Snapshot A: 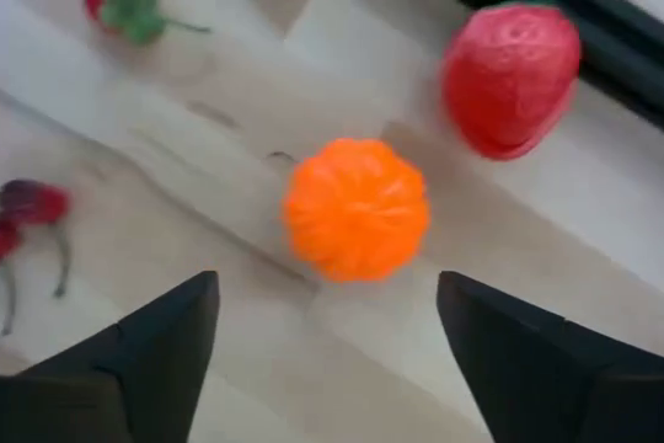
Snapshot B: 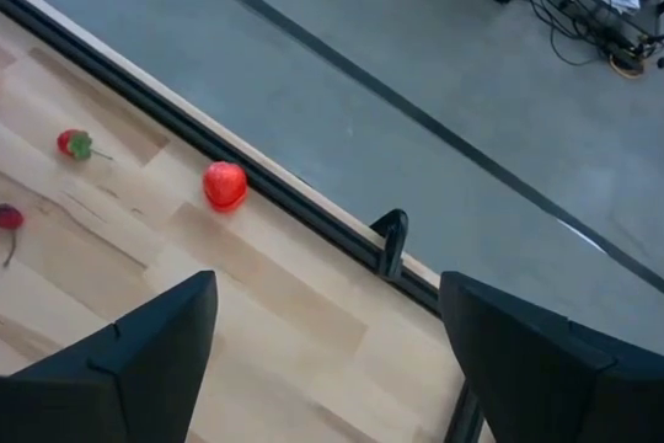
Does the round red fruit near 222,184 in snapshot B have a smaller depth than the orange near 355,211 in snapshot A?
no

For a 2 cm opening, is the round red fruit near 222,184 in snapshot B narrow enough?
no

